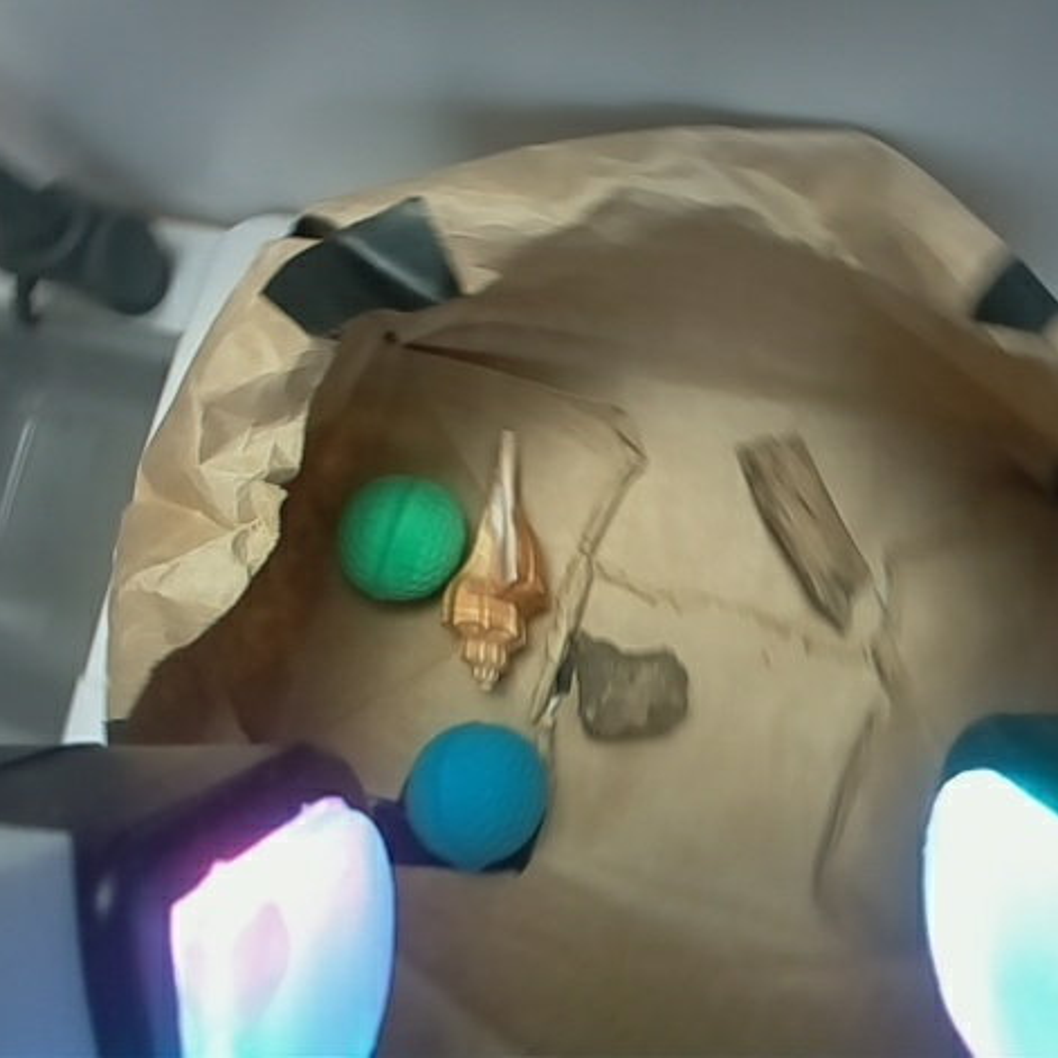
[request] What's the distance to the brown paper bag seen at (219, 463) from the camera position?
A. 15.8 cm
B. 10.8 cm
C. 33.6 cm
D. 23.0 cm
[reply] A. 15.8 cm
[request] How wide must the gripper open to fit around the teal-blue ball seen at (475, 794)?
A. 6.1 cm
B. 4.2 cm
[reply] B. 4.2 cm
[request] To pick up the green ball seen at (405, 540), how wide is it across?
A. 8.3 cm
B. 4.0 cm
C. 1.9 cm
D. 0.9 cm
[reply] B. 4.0 cm
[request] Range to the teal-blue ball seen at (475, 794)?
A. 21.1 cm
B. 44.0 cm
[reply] A. 21.1 cm
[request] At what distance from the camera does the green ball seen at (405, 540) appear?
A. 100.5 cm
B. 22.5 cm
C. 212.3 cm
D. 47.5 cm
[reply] B. 22.5 cm
